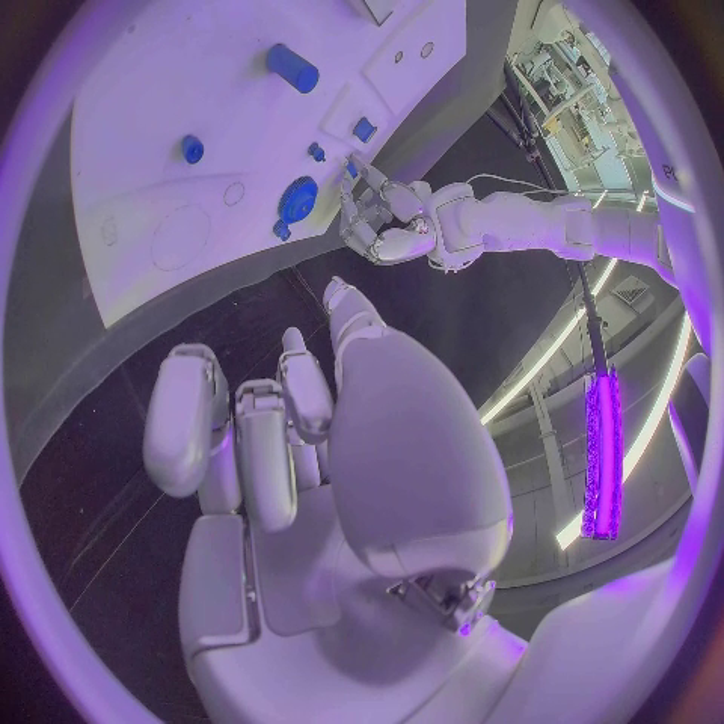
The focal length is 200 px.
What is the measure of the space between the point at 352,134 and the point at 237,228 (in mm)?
173

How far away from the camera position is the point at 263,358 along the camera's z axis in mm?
801

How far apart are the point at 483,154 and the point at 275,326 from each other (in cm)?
109.3

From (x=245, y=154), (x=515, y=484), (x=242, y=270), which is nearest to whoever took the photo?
(x=245, y=154)

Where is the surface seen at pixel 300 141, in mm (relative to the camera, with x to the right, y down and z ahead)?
(-59, -191, 167)

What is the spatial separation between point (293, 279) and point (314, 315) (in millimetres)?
192

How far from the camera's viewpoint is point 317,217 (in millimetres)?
340

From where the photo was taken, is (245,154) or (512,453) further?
(512,453)

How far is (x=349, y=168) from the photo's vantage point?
25.7 centimetres

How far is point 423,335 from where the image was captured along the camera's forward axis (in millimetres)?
1081

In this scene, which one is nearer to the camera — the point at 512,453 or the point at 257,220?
the point at 257,220

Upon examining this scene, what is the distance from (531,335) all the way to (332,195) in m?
1.364

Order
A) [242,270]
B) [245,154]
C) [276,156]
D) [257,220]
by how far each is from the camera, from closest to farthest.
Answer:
[245,154]
[276,156]
[257,220]
[242,270]

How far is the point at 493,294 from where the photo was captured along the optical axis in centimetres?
97.0

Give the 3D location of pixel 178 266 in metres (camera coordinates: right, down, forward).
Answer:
(-0.186, -0.081, 0.159)

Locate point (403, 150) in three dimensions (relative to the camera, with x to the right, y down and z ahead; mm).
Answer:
(101, -360, 338)

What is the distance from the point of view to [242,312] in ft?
2.582

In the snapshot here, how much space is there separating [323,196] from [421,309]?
2.769ft

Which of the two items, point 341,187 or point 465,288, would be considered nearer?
point 341,187

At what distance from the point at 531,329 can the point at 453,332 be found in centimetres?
57.5

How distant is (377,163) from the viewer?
323mm

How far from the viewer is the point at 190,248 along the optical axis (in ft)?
0.518

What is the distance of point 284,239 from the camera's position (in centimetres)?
26.5
